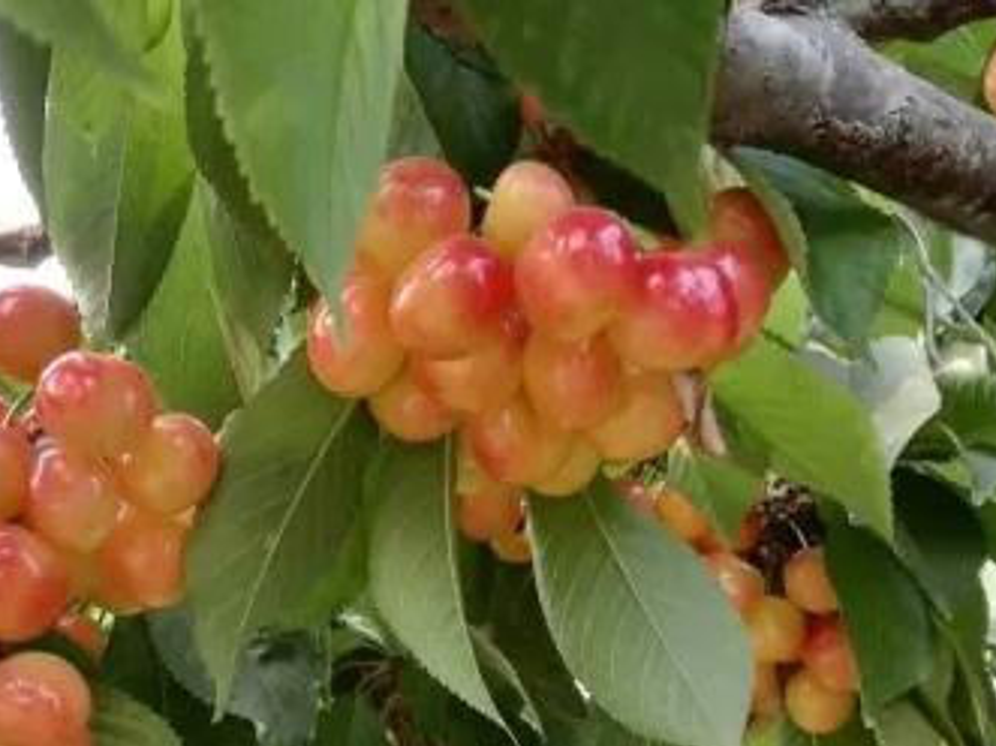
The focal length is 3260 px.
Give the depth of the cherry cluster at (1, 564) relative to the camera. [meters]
0.554 meters
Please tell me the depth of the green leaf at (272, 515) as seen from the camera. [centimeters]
56.2 centimeters
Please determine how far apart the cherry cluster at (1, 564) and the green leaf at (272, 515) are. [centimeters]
4.7 centimeters
